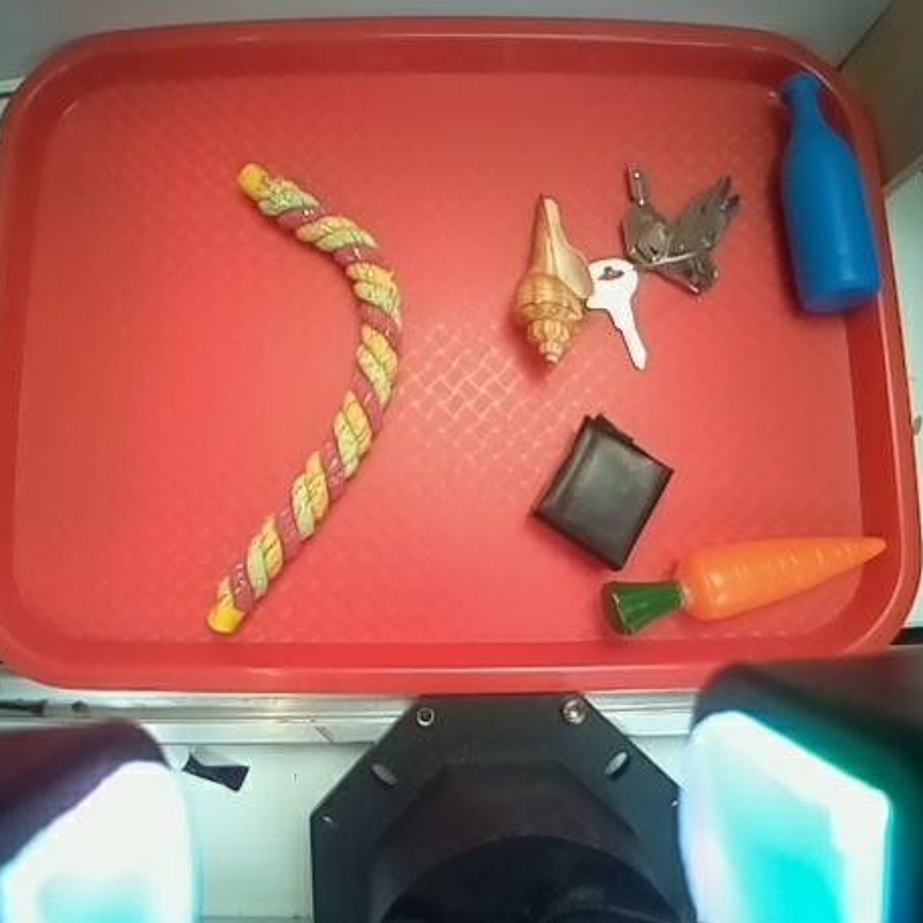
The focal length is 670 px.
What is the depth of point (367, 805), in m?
0.253
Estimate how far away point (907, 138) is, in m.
0.282
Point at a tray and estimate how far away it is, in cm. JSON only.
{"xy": [115, 202], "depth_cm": 29.8}
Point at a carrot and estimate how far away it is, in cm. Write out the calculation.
Pixel: (750, 577)
Edge pixels: (736, 544), (753, 608)
Apparent span = sqrt((753 - 736)^2 + (608 - 544)^2) = 66 px
Physical span: about 2.6 cm
Depth = focal length * physical span / apparent span = 670 * 2.6 / 66 = 26.4 cm
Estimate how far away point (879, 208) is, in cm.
29.3
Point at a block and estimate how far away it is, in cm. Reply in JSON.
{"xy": [603, 490], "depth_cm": 26.7}
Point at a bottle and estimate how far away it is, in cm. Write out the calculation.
Pixel: (827, 192)
Edge pixels: (782, 200), (863, 184)
Apparent span = sqrt((863 - 782)^2 + (200 - 184)^2) = 83 px
Physical span: about 3.5 cm
Depth = focal length * physical span / apparent span = 670 * 3.5 / 83 = 28.3 cm
